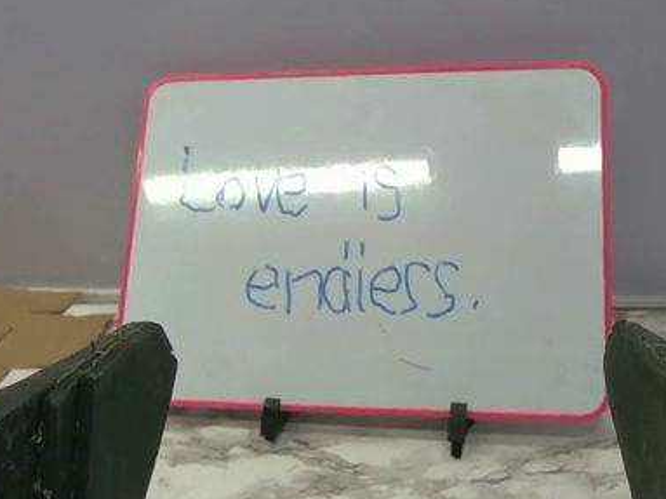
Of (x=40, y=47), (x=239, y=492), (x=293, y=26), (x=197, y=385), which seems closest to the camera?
(x=239, y=492)

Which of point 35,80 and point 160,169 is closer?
point 160,169

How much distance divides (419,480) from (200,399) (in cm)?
19.7

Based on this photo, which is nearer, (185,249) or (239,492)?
(239,492)

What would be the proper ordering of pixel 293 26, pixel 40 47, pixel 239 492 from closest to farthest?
pixel 239 492
pixel 293 26
pixel 40 47

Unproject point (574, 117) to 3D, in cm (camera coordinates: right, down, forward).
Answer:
(20.2, -11.0, 61.2)

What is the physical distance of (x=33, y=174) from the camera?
2.699 ft

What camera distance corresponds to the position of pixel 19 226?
0.860 metres

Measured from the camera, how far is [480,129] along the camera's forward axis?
63.1 centimetres

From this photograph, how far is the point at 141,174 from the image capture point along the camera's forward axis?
704 mm

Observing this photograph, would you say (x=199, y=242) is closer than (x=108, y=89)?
Yes

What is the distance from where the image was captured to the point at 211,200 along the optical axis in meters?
0.681

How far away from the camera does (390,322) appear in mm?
618

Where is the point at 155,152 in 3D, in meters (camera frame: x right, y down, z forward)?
(-0.159, -0.089, 0.705)

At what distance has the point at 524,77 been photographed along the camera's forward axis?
0.629 meters

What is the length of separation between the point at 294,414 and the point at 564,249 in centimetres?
26.6

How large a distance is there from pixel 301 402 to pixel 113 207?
1.097ft

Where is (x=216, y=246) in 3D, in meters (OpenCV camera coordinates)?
(-0.099, -0.003, 0.671)

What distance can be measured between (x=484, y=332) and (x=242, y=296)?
0.207m

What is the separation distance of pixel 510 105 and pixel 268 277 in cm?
25.2

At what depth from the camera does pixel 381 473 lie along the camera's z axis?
58.2 centimetres

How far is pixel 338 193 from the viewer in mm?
653

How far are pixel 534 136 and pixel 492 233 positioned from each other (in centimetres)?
9.0
